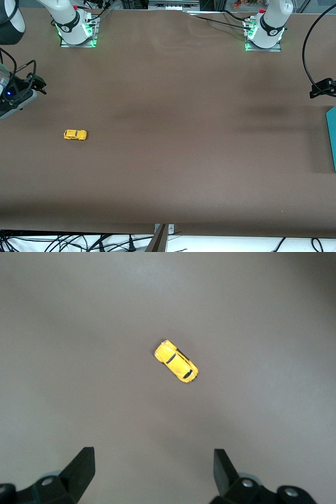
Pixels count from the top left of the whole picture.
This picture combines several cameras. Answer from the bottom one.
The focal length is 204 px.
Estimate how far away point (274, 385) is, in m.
0.465
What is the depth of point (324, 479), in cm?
50.6
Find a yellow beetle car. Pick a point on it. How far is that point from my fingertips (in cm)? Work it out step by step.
Where the fingertips would meet: at (156, 452), depth ≈ 16.4 cm
Yellow beetle car: at (177, 361), depth ≈ 43.1 cm
Ahead = object depth - fingertip depth = 43.1 - 16.4 = 26.7 cm
Right of the fingertips ≈ 2.7 cm
Down from the fingertips ≈ -9.6 cm
Total distance = sqrt(ahead^2 + right^2 + down^2) = sqrt(26.7^2 + 2.7^2 + (-9.6)^2) = 28.5 cm
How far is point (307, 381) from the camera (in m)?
0.458
